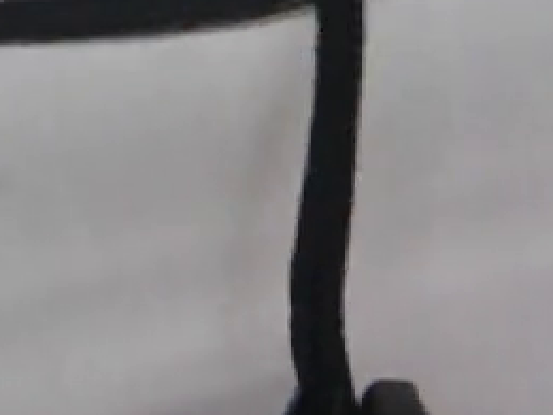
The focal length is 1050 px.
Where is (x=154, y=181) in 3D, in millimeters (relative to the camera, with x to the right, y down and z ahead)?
(-19, -4, 162)

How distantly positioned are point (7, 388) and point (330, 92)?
6.7 centimetres

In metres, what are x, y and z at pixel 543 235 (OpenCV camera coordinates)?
(0.044, 0.005, 0.172)

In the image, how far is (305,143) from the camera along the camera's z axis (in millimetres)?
164

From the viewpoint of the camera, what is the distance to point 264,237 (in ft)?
0.542

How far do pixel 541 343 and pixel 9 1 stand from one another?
0.330 ft

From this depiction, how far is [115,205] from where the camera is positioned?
161 mm

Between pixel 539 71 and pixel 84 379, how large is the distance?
87 millimetres

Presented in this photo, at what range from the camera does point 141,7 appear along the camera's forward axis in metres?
0.156

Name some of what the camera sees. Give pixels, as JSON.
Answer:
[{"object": "single strand", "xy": [328, 152]}]

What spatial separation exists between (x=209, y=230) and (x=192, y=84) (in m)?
0.023

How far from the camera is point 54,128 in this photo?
158mm

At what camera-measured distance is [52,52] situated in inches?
6.16

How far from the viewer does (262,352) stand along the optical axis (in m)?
0.168

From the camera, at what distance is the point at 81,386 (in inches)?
6.49
